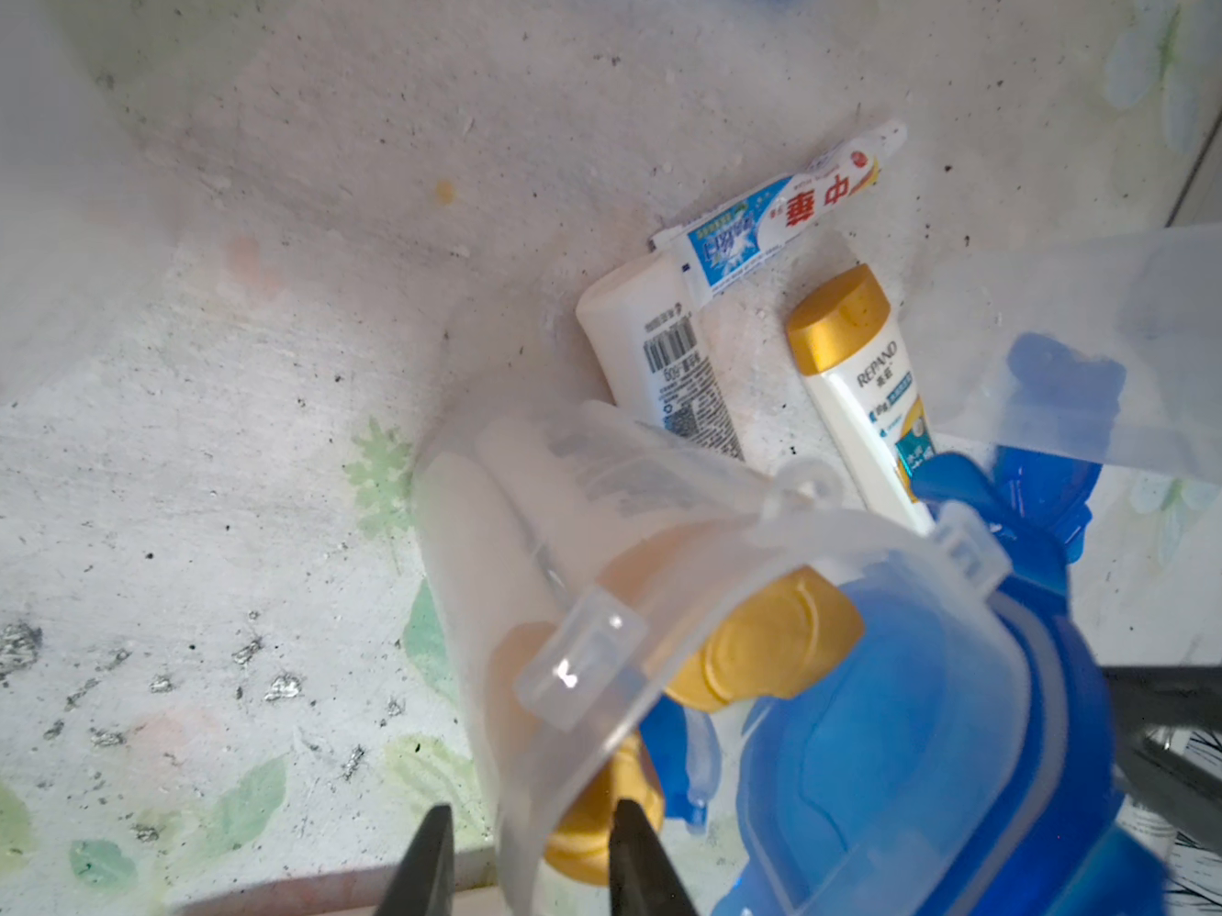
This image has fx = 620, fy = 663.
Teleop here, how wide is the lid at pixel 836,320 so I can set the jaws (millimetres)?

About 27 mm.

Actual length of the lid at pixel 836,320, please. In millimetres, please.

About 38 mm.

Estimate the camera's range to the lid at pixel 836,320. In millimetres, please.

About 222 mm.

